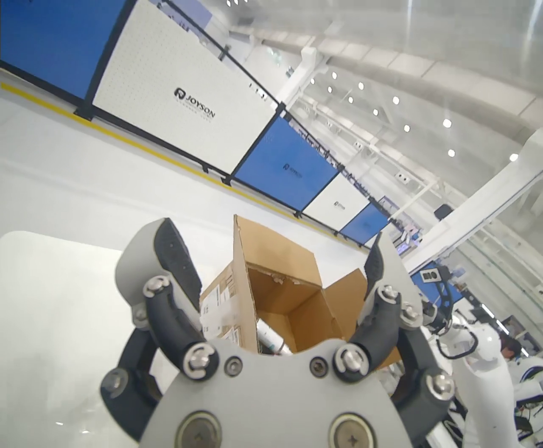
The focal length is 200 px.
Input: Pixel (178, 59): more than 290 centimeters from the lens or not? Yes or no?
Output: No.
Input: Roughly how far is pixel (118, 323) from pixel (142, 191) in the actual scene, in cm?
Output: Straight line: 149 centimeters.
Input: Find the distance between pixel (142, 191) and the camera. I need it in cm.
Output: Looks like 155 centimeters.
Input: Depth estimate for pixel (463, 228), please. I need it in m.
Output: Estimated at 6.22 meters.
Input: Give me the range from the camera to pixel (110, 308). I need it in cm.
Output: Pixel (110, 308) sits about 35 centimeters away.
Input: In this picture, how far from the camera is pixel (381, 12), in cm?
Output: 599 centimeters, roughly.
